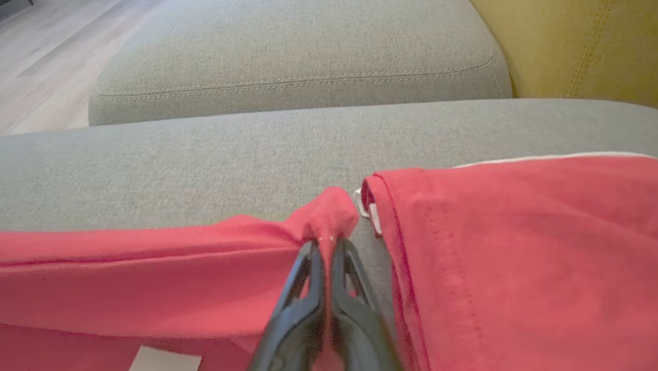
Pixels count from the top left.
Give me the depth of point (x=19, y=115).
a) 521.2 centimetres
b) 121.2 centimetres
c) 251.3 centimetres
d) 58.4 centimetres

b)

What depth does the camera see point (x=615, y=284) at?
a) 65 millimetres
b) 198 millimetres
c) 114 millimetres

c)

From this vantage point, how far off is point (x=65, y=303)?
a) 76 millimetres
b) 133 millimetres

b)

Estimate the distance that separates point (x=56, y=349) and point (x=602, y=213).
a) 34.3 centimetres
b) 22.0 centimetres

b)

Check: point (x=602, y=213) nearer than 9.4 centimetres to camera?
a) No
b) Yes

a)

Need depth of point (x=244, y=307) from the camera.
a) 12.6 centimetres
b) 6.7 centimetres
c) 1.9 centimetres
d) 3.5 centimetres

a)

